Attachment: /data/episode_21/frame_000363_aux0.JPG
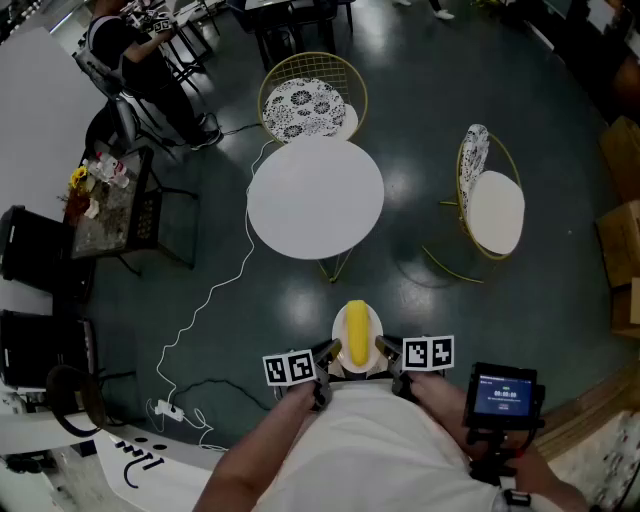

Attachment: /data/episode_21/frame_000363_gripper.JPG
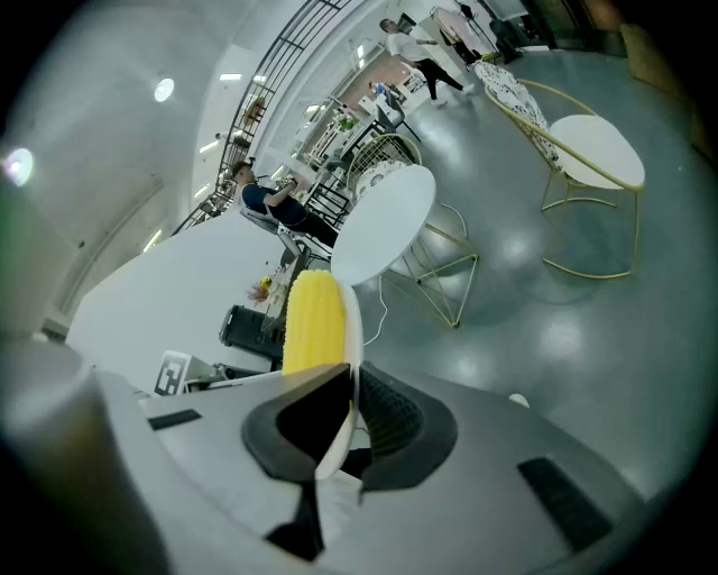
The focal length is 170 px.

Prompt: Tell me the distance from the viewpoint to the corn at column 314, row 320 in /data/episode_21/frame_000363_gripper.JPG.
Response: 0.13 m

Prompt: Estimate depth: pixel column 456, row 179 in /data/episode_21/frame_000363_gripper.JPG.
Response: 1.19 m

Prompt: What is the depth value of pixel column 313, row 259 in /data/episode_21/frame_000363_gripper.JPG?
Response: 2.60 m

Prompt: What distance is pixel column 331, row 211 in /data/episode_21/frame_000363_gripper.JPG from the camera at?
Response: 3.15 m

